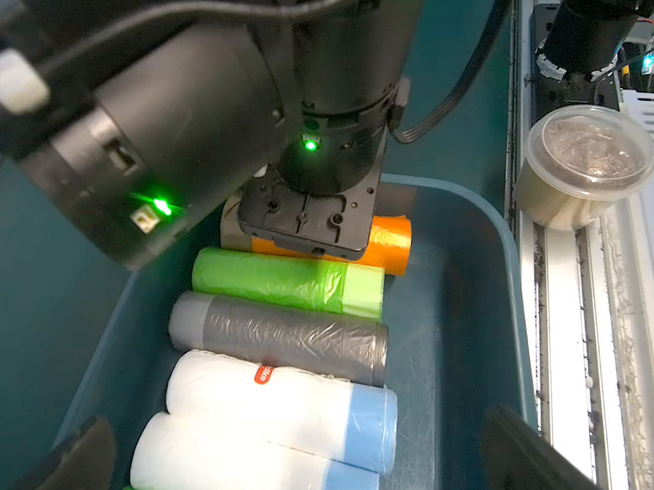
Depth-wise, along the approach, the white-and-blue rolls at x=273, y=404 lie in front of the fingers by 85 mm.
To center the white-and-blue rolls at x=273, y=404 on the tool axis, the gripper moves 10 mm left and 110 mm down.
